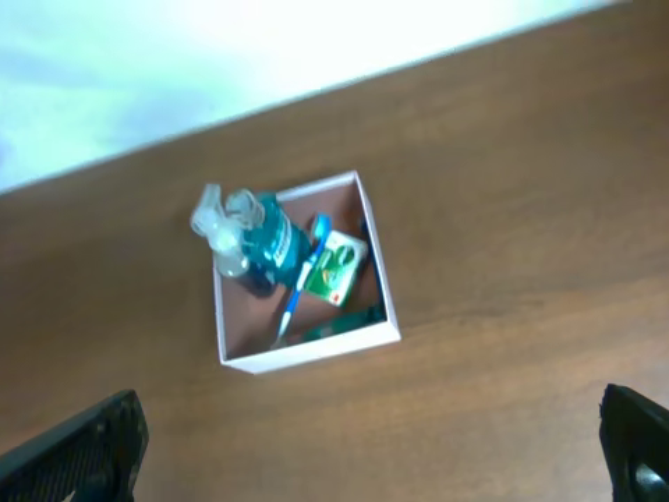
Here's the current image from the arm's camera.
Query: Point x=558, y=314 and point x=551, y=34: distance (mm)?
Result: around 436 mm
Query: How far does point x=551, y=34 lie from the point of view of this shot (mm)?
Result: around 663 mm
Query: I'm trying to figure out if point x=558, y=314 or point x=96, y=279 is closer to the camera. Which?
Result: point x=558, y=314
